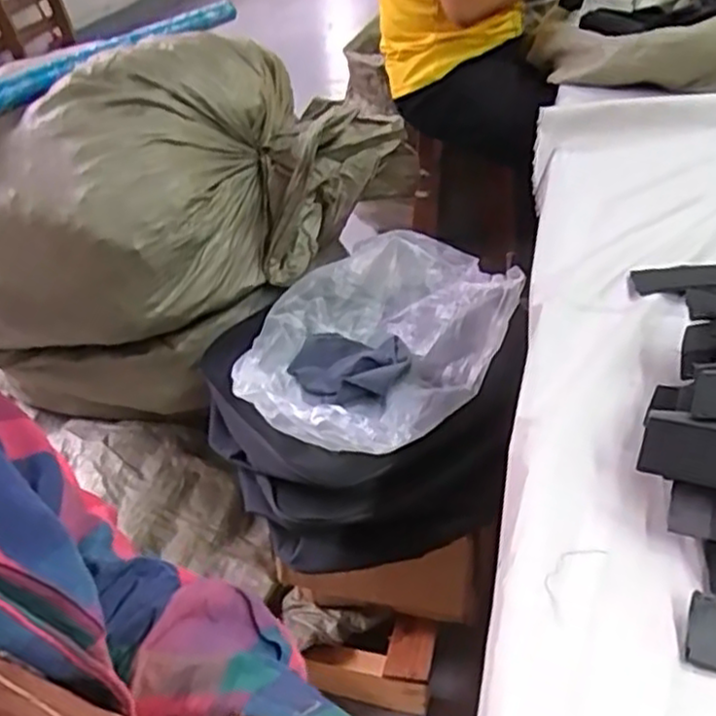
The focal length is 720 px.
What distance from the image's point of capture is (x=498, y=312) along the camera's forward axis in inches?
39.53

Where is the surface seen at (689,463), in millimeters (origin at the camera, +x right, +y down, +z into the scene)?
(215, 68, 467)

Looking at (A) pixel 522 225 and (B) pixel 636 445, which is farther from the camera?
(A) pixel 522 225

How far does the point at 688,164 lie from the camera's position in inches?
37.44

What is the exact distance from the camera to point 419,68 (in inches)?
59.09

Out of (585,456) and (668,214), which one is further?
(668,214)

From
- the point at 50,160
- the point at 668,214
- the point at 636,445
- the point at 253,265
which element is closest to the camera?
the point at 636,445

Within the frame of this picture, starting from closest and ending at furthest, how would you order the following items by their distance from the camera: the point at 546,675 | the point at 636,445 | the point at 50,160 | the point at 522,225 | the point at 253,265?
the point at 546,675, the point at 636,445, the point at 50,160, the point at 253,265, the point at 522,225

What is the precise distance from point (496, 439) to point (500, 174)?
0.804 meters

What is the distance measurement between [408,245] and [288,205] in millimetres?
214

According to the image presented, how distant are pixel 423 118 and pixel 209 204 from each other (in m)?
0.639

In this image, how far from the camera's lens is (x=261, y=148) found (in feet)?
4.273

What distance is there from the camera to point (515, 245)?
6.144 feet

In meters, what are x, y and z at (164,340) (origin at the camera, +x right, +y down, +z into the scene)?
(-0.344, -0.032, 1.283)

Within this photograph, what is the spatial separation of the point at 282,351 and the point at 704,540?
28.12 inches

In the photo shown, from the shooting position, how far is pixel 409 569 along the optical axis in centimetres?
110.9

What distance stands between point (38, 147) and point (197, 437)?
696 millimetres

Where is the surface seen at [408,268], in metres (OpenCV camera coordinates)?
(0.080, -0.142, 1.150)

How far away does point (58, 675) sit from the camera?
19.6 cm

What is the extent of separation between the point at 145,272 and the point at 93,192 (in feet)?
0.450

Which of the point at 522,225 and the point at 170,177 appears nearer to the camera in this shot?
the point at 170,177

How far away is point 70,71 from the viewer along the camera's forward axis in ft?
3.879

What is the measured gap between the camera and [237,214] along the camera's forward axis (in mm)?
1219
